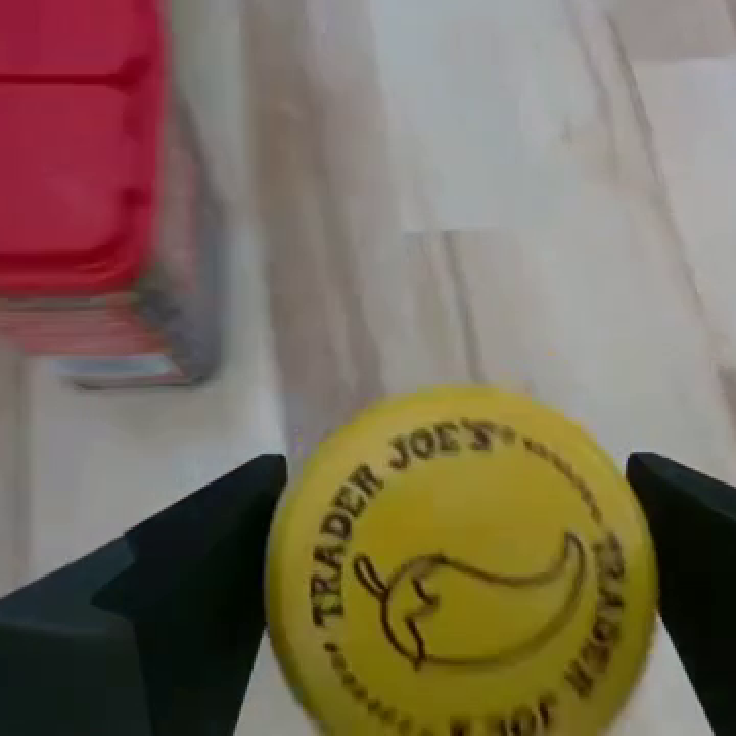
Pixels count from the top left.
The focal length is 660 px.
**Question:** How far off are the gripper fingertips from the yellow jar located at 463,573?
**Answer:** 3.3 cm.

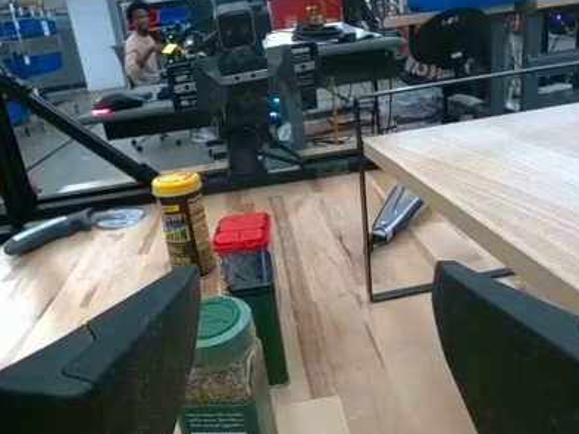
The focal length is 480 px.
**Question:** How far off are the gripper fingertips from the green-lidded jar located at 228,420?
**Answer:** 15.8 cm.

